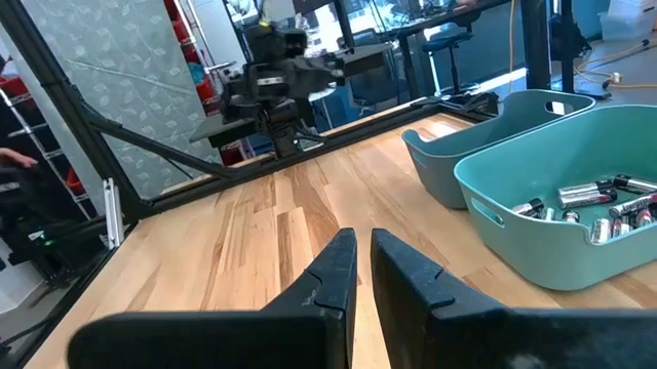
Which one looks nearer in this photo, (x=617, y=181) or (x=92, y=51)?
(x=617, y=181)

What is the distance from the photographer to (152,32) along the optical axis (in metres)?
2.039

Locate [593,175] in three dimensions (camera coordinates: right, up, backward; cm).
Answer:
(29.0, 1.0, -36.9)

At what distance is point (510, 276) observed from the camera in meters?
0.293

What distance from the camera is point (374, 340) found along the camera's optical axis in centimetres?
27.6

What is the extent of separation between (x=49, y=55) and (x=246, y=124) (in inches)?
23.35

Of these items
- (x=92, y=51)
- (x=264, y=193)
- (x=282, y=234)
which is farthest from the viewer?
(x=92, y=51)

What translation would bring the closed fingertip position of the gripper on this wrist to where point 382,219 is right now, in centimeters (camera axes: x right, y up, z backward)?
(5.3, -2.8, -33.1)

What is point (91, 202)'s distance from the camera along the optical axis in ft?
7.733

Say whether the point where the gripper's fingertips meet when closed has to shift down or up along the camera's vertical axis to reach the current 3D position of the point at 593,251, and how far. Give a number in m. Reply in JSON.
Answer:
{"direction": "down", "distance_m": 0.029}

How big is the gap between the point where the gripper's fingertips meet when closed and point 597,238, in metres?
0.286

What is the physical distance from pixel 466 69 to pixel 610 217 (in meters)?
3.472

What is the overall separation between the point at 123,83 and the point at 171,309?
2.203 metres

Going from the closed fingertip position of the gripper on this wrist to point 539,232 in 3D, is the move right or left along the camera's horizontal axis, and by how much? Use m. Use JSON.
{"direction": "right", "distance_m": 0.137}

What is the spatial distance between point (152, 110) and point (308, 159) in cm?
188.4

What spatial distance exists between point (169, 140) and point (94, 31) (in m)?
0.758

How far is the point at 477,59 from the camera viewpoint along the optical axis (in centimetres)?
334.3

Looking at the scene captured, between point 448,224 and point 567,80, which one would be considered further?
point 567,80

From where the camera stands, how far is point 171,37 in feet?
6.796

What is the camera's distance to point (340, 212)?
0.493 meters

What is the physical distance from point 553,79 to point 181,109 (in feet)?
10.552

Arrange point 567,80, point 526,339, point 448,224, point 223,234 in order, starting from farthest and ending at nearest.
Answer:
1. point 567,80
2. point 223,234
3. point 448,224
4. point 526,339

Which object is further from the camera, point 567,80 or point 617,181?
point 567,80

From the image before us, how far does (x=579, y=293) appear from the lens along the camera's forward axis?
25.7 centimetres

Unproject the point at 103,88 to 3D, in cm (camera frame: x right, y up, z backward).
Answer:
(-146.8, 61.1, -208.8)

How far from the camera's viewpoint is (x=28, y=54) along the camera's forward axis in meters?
0.594

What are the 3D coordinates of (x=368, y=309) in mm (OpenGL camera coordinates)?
(31, -116, -309)
